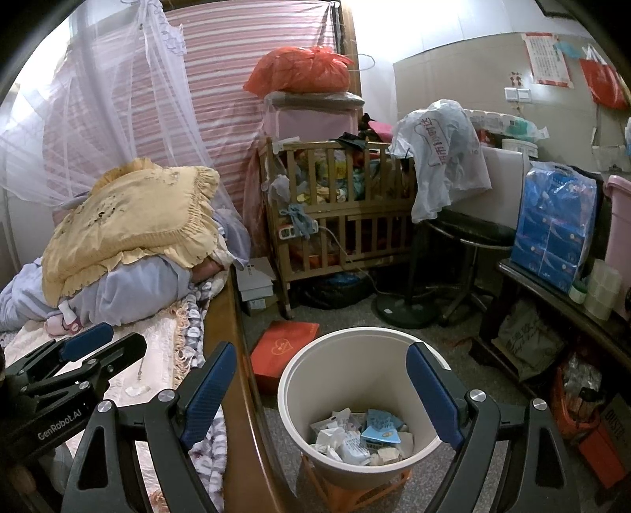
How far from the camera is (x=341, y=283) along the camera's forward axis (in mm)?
1212

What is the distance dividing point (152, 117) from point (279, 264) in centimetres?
85.7

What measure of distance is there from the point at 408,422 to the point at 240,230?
801 mm

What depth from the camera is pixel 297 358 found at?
379 millimetres

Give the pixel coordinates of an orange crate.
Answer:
(355, 495)

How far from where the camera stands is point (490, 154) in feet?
2.394

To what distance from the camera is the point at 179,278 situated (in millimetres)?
481

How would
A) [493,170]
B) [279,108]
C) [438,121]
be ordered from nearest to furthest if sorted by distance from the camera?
1. [438,121]
2. [493,170]
3. [279,108]

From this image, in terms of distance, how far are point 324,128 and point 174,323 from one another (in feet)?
3.884

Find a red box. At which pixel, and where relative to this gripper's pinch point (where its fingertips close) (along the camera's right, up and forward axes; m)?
(284,347), offset (-0.126, -0.219, 0.763)

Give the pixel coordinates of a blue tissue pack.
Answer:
[552, 225]

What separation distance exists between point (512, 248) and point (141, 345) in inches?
37.88

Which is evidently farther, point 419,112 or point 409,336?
point 419,112

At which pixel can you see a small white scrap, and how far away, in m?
(136, 391), 0.300 m

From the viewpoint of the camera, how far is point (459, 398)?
7.2cm

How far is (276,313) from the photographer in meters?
1.228

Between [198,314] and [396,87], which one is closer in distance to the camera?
[198,314]

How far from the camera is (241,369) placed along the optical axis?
0.369 m

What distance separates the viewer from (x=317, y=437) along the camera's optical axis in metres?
0.410

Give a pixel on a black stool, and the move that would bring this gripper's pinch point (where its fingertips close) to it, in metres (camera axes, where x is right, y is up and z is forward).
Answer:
(469, 233), offset (0.606, 0.223, 0.693)

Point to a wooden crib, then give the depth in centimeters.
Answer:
[339,221], 110.0 centimeters

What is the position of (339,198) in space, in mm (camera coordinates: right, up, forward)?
(98, 368, 1052)

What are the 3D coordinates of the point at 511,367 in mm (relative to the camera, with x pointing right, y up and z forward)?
(731, -328, 658)
